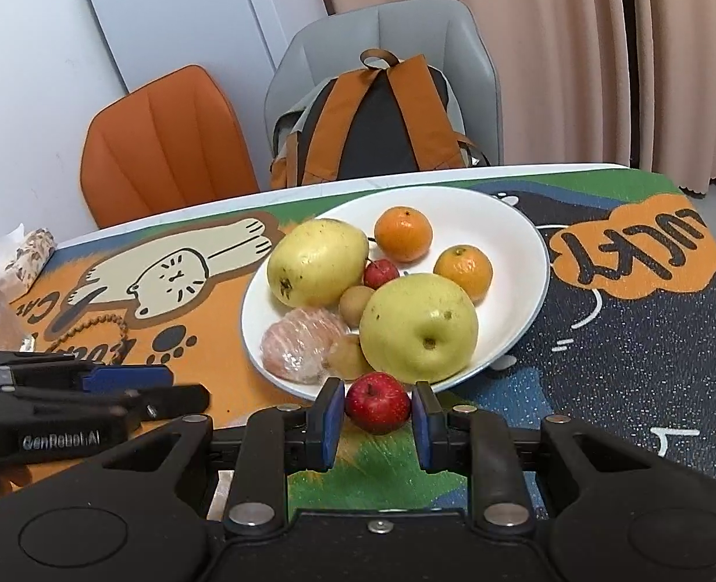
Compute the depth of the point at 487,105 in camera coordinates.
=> About 25 in
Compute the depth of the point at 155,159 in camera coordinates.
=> About 41 in
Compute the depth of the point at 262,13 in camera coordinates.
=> About 35 in
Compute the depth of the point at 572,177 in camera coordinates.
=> About 15 in
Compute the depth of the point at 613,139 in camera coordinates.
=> About 51 in
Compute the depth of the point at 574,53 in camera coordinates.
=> About 46 in
